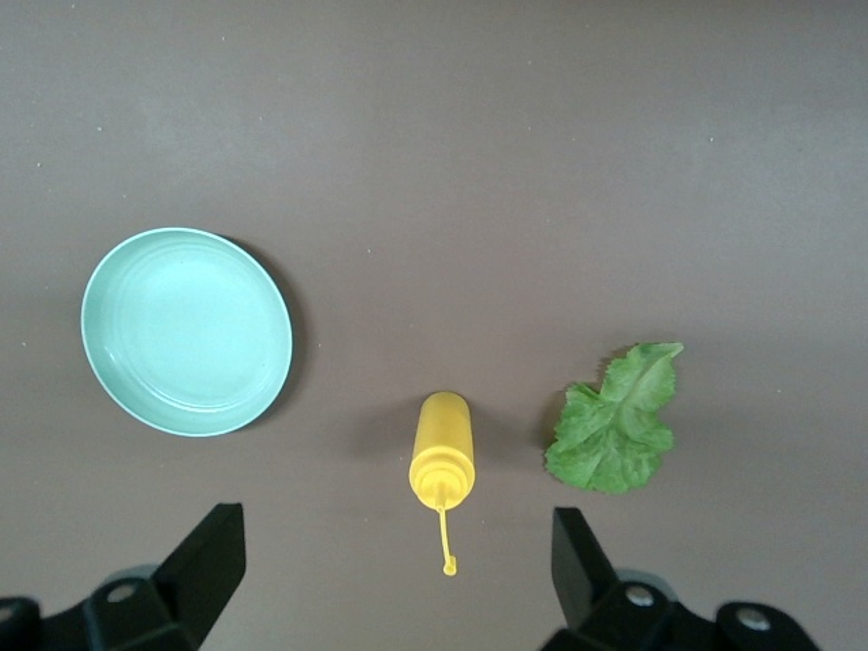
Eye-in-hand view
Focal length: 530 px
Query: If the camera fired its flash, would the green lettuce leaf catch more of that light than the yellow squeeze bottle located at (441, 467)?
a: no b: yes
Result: a
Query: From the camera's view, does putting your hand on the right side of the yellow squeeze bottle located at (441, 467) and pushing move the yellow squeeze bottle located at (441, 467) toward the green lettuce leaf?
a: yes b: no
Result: b
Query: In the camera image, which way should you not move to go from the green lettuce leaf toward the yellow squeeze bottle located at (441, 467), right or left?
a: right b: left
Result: a
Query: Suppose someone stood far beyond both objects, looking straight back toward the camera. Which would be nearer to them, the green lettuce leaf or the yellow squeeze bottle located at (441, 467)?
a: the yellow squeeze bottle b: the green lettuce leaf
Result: b
